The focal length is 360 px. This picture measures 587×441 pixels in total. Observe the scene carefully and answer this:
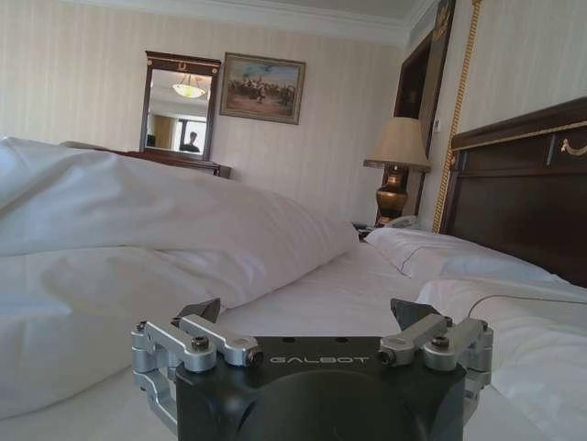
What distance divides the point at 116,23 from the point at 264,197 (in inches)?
146.48

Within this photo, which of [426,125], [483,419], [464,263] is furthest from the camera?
[426,125]

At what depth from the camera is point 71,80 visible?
3.596 metres

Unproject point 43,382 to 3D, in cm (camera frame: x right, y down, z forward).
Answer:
(-24.2, 15.8, 35.4)

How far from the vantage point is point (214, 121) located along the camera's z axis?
3600 mm

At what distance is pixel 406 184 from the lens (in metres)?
2.703

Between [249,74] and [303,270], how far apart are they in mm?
3103

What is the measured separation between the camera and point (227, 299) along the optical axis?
0.627m

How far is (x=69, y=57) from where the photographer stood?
3570mm

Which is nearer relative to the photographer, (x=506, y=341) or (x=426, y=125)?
(x=506, y=341)

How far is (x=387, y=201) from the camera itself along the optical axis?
2316 millimetres

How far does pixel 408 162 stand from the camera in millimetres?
2172

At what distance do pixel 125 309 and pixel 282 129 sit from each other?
3.324 meters

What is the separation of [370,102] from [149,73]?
7.201 ft

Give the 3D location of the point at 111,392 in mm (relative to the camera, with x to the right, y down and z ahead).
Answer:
(-196, 189, 396)

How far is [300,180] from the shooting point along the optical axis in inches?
143.85

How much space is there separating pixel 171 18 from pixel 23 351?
390.7 centimetres

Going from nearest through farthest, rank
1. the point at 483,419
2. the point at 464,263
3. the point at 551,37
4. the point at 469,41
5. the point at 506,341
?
1. the point at 483,419
2. the point at 506,341
3. the point at 464,263
4. the point at 551,37
5. the point at 469,41

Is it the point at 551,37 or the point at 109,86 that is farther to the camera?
the point at 109,86

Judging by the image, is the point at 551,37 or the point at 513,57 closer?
the point at 551,37

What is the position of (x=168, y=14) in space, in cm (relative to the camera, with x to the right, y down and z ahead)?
(-117.0, -205.0, 349.6)

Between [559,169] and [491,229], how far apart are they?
407 millimetres

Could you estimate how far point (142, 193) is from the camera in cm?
56.1
